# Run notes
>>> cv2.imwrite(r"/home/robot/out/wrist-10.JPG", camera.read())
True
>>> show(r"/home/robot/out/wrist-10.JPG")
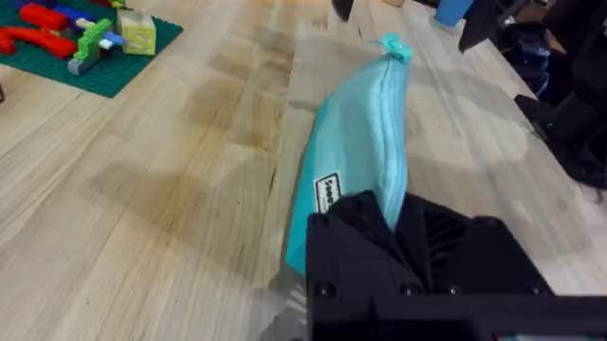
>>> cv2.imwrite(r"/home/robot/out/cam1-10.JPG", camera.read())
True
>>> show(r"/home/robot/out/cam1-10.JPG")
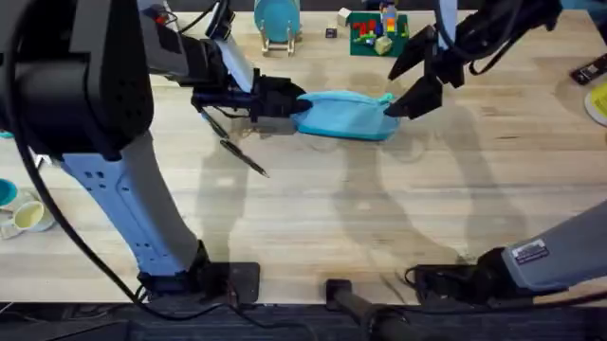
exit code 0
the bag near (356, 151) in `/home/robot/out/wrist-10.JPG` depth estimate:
22.6 cm
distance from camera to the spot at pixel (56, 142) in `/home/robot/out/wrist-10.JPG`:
24.5 cm
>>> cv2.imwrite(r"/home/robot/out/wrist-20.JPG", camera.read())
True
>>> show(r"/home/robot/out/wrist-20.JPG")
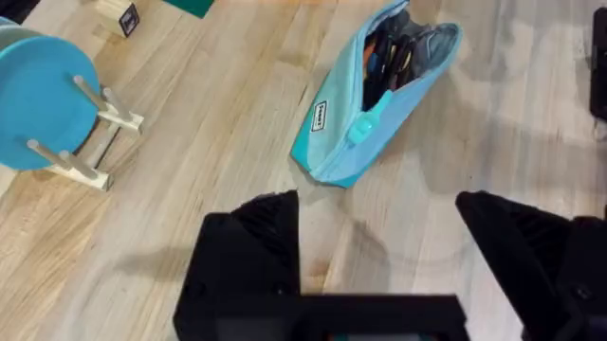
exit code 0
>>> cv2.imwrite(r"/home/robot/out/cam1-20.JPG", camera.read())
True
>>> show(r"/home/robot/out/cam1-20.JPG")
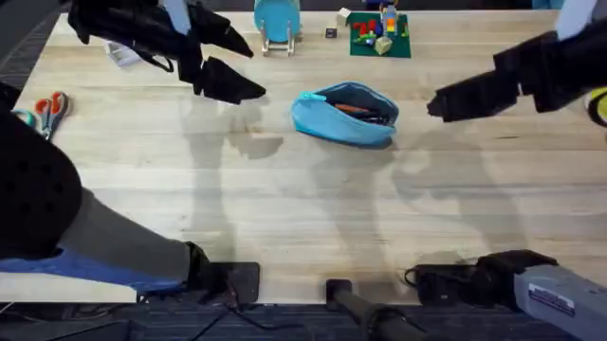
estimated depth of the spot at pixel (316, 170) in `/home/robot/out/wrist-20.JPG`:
34.5 cm
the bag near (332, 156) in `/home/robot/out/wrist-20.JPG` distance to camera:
32.5 cm
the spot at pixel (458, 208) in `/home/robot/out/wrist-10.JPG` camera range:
33.1 cm
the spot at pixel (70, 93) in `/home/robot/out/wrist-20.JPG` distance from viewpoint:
31.0 cm
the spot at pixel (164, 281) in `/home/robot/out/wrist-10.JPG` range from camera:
20.0 cm
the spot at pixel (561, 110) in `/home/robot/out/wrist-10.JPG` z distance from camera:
49.3 cm
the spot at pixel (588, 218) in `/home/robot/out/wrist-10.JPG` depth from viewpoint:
39.1 cm
